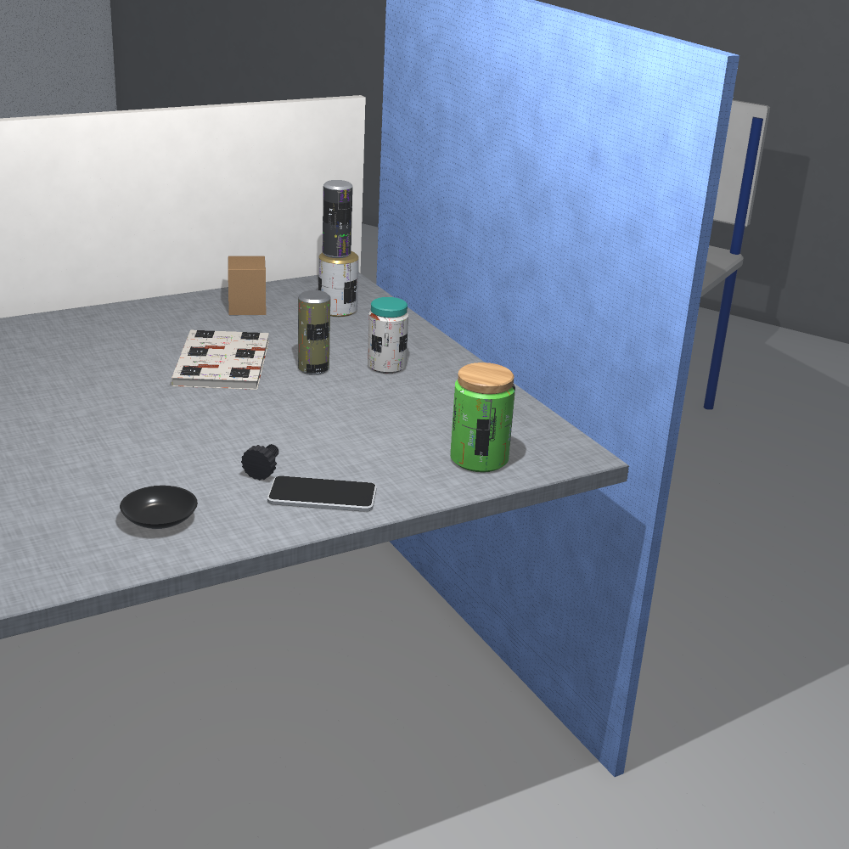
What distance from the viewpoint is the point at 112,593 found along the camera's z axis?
1.477 metres

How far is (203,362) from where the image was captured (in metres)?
2.043

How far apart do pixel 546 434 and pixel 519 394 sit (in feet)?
0.475

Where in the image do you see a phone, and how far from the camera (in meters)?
(322,493), 1.691 meters

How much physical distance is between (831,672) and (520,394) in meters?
0.927

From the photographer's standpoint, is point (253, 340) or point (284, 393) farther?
point (253, 340)

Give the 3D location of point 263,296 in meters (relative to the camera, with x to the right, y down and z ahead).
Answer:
(-0.296, -0.235, 2.267)

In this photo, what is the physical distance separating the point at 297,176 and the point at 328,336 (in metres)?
0.482

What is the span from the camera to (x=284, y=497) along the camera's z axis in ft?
5.504

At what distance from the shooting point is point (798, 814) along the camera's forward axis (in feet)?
6.797

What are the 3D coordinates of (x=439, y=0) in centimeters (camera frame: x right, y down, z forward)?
(2.6, -74.9, 217.2)

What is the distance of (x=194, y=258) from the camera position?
2.345m

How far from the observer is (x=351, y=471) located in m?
1.768

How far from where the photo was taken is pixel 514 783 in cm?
210.4

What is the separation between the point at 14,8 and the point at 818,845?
4.209 metres

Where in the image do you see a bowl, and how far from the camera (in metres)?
[159, 506], 1.647 metres

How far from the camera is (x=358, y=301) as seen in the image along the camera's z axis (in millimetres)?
2369

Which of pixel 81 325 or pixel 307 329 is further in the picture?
pixel 81 325

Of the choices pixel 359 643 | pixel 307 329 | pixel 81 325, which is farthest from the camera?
pixel 359 643
